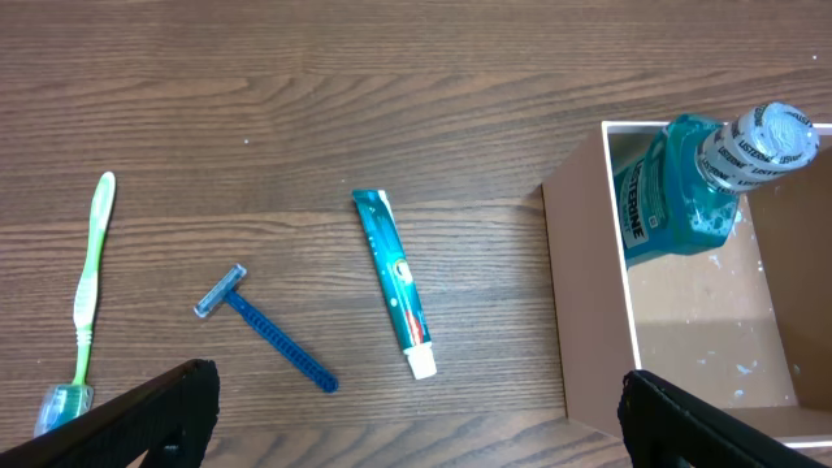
**Turn the picture a quarter turn clockwise: would the green toothbrush at (85, 306) be below or above the toothpaste tube at (394, 281)? Answer in JSON.**
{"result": "above"}

**In a horizontally mirrored copy of this shot, the blue razor at (281, 341) sits on which side of the green toothbrush at (85, 306), left or right? Answer in JSON.**
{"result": "left"}

